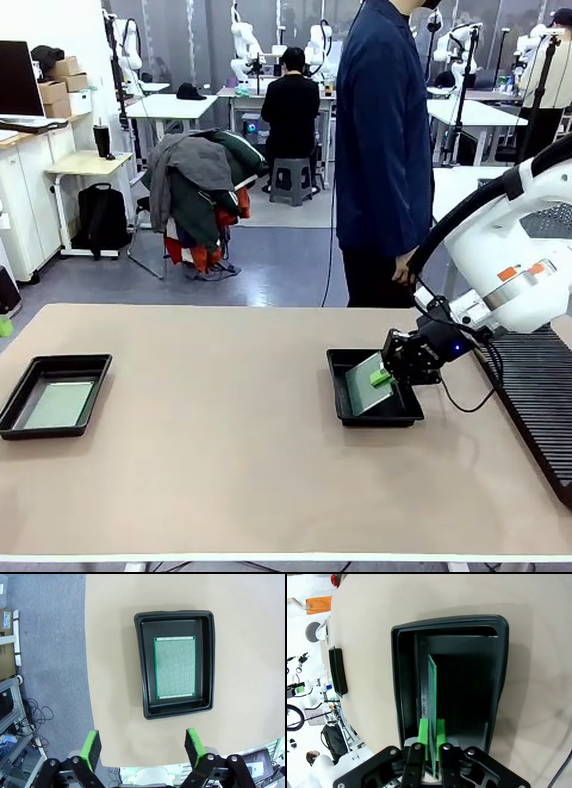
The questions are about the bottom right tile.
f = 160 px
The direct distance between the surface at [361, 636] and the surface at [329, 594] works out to 322 cm.
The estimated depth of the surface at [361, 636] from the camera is 34 cm.
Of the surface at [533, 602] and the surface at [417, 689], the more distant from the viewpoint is the surface at [417, 689].
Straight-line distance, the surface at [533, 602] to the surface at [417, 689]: 17 cm.
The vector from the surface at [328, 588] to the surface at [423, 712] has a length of 351 cm.
